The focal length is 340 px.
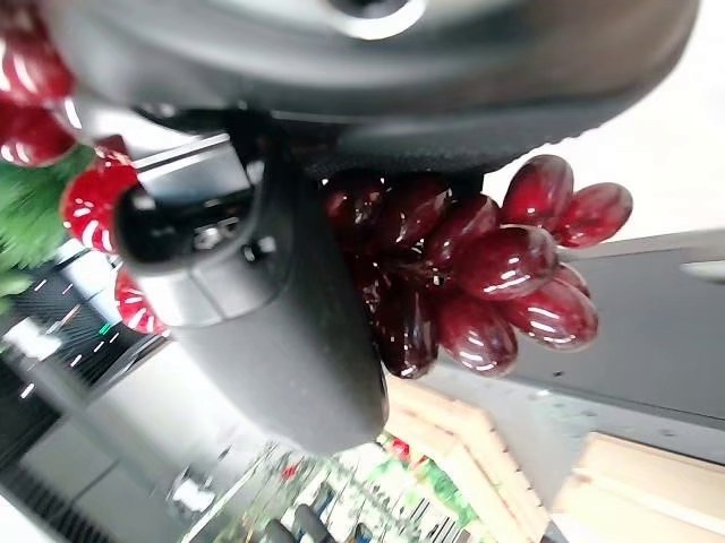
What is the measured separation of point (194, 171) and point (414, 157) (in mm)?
46

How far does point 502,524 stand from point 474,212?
35.46 inches

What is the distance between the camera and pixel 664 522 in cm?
37.7

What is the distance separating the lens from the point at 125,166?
0.09m

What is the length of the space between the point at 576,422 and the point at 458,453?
10.10 inches

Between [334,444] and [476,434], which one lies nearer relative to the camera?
[334,444]

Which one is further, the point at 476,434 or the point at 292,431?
the point at 476,434

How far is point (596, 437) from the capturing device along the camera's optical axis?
1.626 feet

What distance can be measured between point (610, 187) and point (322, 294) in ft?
0.33

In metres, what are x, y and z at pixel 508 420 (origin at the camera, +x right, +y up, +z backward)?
(0.293, -0.273, -0.671)

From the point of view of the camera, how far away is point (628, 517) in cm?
40.3

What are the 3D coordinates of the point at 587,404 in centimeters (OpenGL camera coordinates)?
(32.4, -17.4, -48.2)

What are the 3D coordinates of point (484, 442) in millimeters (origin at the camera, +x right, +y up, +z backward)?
(266, -343, -725)

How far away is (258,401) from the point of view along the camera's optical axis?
70 mm

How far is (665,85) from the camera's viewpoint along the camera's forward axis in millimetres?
504

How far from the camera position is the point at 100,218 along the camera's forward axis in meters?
0.10

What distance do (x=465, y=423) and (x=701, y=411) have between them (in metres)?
0.42

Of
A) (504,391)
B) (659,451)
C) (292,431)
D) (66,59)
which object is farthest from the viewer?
(504,391)

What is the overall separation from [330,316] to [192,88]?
0.04 m

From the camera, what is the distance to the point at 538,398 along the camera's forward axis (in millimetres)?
545

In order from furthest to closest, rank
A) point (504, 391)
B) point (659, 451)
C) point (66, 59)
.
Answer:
point (504, 391)
point (659, 451)
point (66, 59)

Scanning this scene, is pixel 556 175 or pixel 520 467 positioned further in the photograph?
pixel 520 467

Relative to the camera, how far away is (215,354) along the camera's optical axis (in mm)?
61
